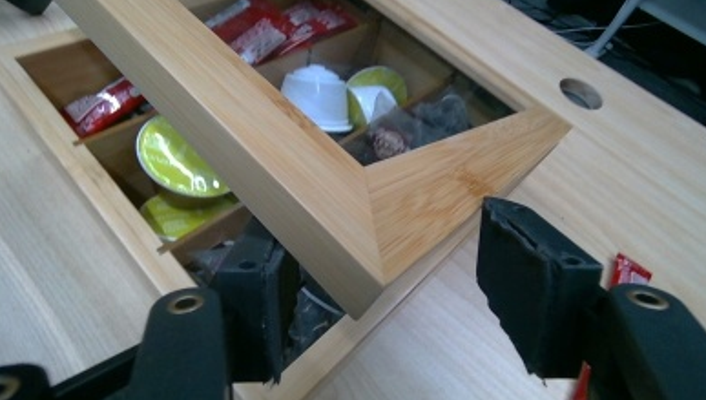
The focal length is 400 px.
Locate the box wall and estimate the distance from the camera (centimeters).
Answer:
(86, 176), 16.9 centimeters

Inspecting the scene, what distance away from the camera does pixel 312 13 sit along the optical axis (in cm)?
29.8

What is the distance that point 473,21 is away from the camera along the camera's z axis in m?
0.462

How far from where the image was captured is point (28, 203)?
0.766ft

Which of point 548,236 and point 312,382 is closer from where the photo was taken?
point 548,236

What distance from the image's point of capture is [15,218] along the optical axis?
0.228 metres

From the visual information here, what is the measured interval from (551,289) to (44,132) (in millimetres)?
210

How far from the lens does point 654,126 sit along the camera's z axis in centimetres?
41.4

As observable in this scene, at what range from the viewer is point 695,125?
0.432 m

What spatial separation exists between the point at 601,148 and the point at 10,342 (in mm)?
458

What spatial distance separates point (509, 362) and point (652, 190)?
236mm

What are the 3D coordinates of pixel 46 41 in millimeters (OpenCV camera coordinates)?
(-162, -84, 208)

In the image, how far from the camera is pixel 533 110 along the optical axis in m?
0.242

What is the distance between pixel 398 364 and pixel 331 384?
4.0cm

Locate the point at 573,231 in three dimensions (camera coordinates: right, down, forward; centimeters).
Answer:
(17.3, 2.4, 30.8)

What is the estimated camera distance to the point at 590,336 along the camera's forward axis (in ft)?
0.225

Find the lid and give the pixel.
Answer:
[407,194]

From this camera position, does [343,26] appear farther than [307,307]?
Yes
